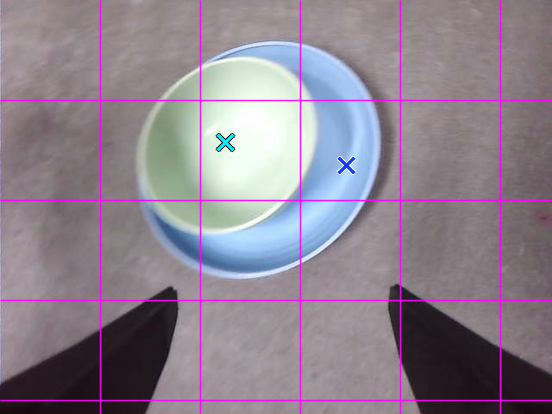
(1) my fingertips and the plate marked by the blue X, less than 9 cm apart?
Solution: no
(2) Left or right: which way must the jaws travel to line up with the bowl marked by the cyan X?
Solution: left
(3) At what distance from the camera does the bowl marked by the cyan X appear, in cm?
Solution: about 35.3 cm
